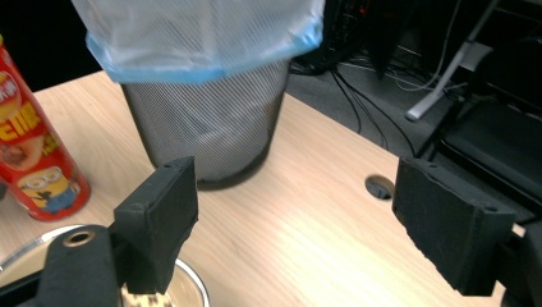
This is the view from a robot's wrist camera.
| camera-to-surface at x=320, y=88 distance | 68.7in |
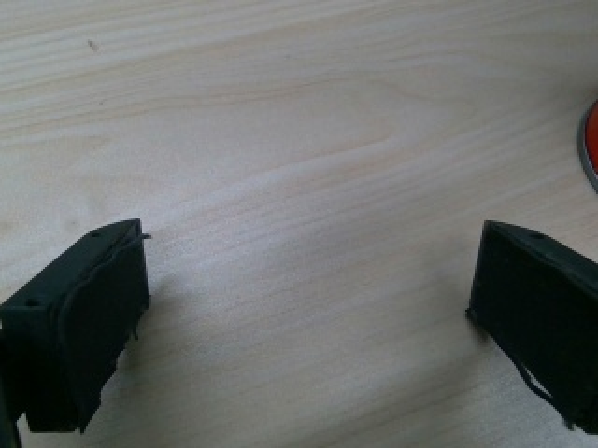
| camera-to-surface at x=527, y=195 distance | 4.8in |
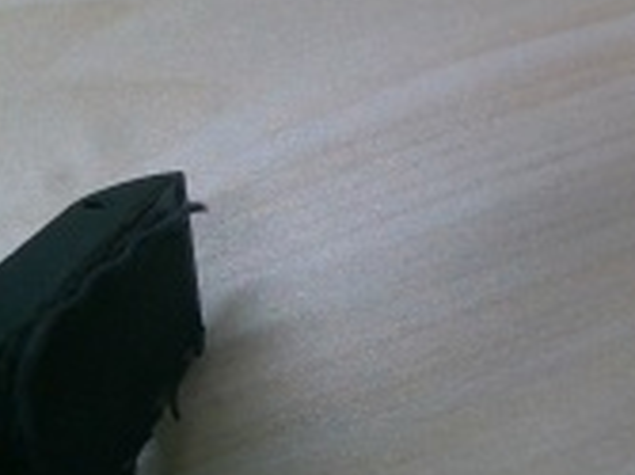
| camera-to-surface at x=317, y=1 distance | 5.0in |
